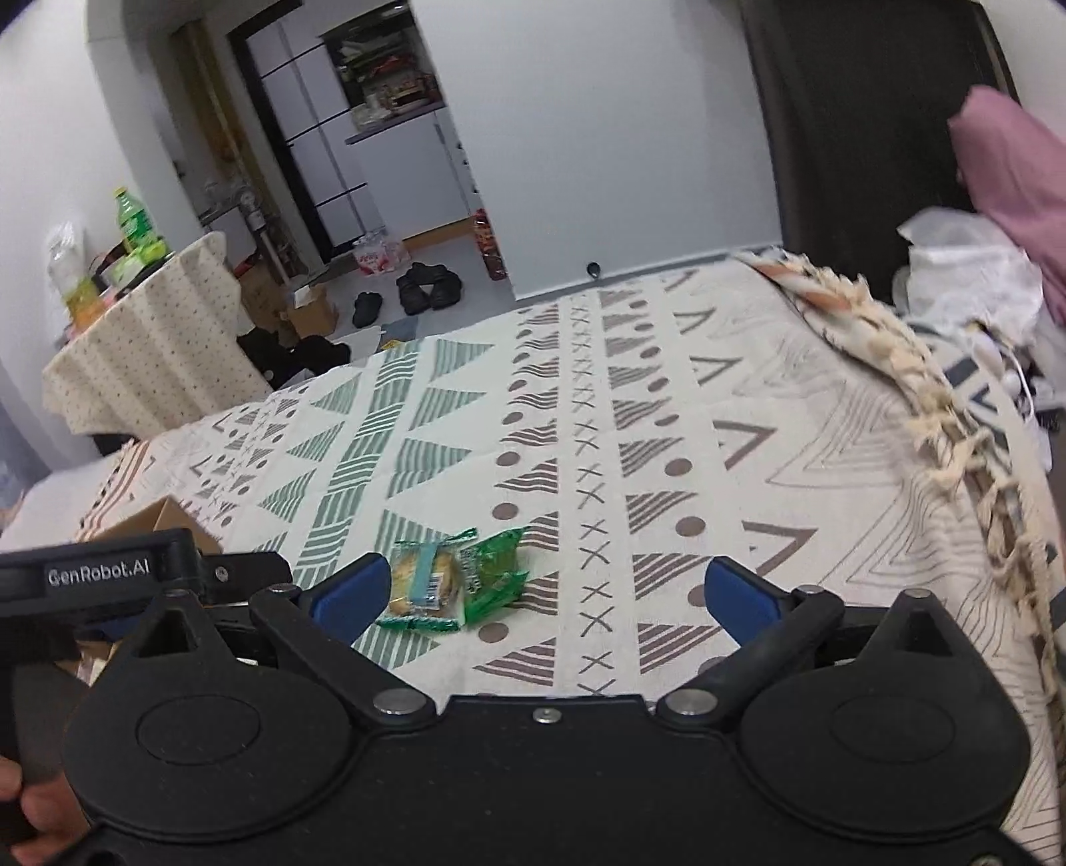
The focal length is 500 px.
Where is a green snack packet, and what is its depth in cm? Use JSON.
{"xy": [494, 578], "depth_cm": 27.3}
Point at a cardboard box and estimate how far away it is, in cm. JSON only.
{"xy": [316, 317], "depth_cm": 197.2}
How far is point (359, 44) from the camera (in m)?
2.101
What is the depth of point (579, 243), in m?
1.447
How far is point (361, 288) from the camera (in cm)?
234.9
